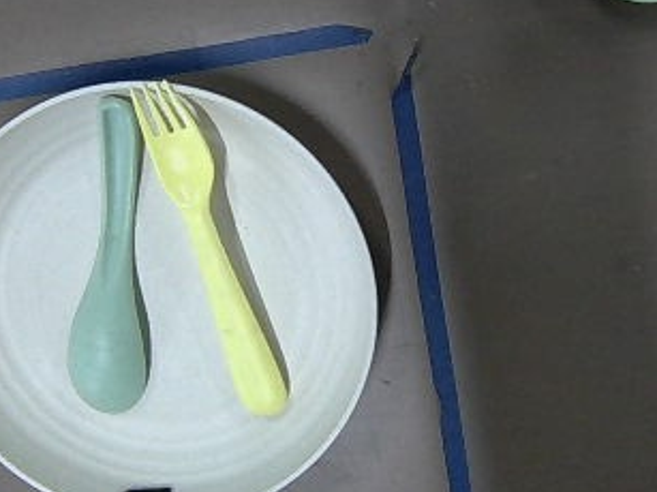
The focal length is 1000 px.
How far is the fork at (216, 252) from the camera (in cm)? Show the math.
Real size: about 15.8 cm
Edge pixels: (155, 85), (276, 414)
Size in the image = sqrt((276 - 155)^2 + (414 - 85)^2) = 351 px
Depth = focal length * real size / size in the image = 1000 * 15.8 / 351 = 45.0 cm
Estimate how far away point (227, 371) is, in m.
0.466
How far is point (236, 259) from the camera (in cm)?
45.7
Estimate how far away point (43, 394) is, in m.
0.470
